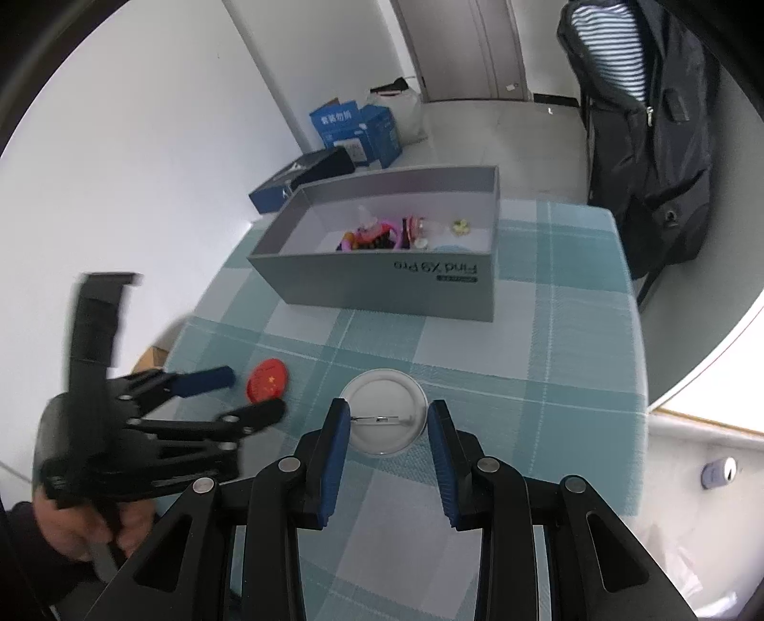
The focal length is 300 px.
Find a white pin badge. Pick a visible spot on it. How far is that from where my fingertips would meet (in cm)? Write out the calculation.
Where the fingertips would meet: pixel (393, 412), depth ≈ 12.9 cm
White pin badge: pixel (385, 411), depth ≈ 12.9 cm
Ahead = object depth − fingertip depth = 12.9 − 12.9 = 0.0 cm
Right of the fingertips ≈ -0.4 cm
Down from the fingertips ≈ -0.1 cm
Distance = √(ahead² + right² + down²) = √(0.0² + (-0.4)² + (-0.1)²) = 0.4 cm
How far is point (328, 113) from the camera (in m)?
1.041
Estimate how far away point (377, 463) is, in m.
0.163
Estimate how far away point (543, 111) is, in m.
1.342
